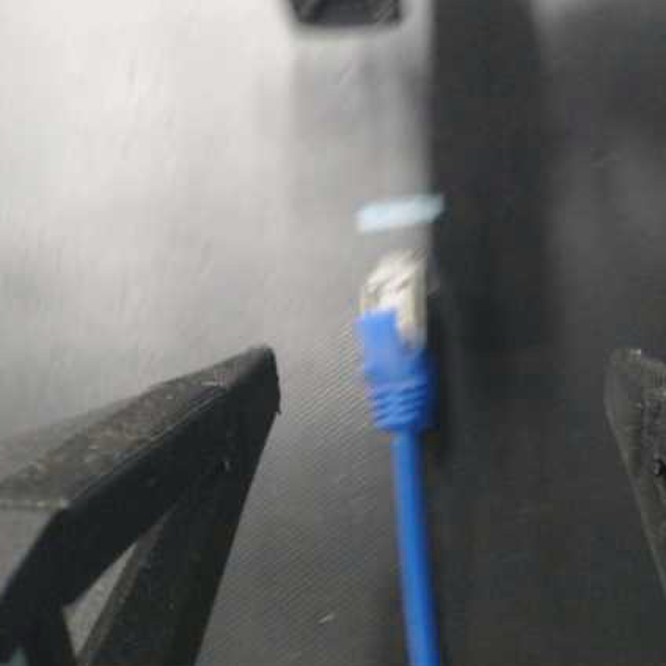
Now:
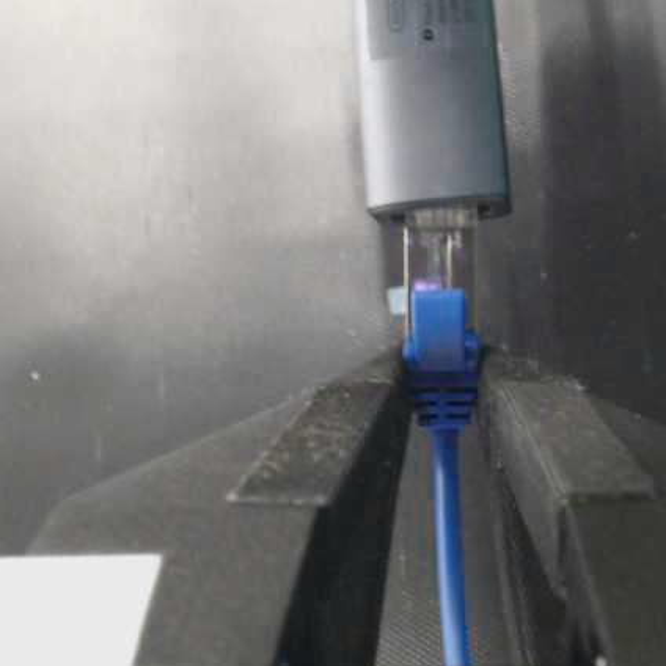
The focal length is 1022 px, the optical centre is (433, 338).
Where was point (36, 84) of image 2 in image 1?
out of view
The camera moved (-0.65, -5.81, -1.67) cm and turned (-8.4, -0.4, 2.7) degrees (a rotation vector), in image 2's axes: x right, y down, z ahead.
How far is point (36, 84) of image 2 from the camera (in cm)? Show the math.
In image 1: out of view, so can't triangulate
Estimated depth ≈ 26.8 cm
